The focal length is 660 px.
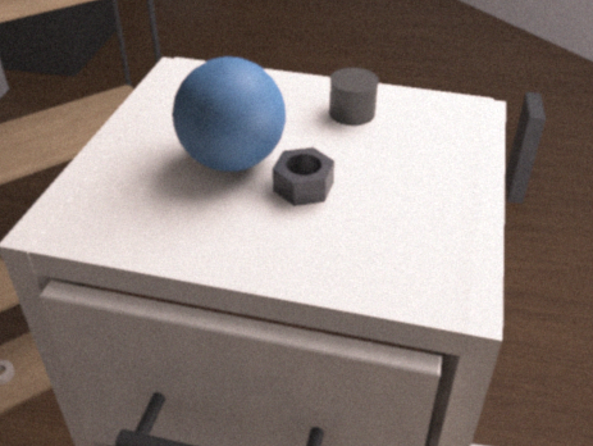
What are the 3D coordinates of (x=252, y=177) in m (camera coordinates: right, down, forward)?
(-0.026, -0.028, 0.400)

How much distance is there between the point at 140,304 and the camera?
351 mm

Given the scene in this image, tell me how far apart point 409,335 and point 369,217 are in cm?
7.8

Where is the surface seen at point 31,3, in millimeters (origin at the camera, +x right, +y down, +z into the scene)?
(-466, -388, 1166)

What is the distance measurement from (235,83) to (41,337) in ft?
0.62

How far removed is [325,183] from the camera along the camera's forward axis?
0.37 m

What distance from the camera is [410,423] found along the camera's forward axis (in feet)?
1.14

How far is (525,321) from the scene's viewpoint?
185.0cm

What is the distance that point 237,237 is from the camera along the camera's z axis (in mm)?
361

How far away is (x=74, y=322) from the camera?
364 mm

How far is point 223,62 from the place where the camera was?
1.216 ft

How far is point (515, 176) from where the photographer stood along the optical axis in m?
2.15
